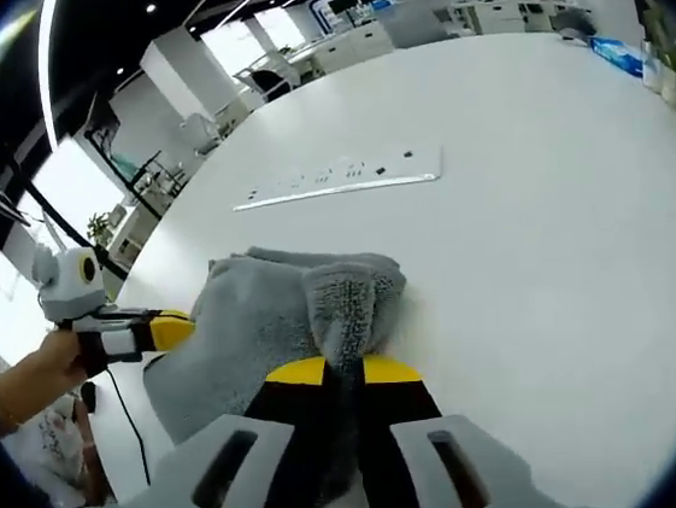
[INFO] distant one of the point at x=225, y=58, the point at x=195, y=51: the point at x=225, y=58
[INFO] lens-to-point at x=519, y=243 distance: 5 in
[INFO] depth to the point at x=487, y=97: 9 in
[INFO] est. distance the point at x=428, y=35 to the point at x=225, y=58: 171 in
